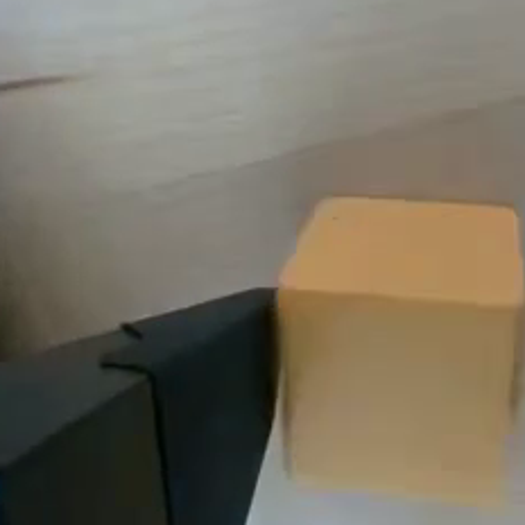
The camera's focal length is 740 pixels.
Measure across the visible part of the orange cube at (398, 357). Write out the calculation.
True size ≈ 4.7 cm
Endpoints: (391, 495), (407, 199)
Size in the image = √((407 - 391)² + (495 - 199)²) = 296 px
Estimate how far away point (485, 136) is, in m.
0.12
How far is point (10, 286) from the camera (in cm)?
14.3
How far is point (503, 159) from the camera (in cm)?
12.2
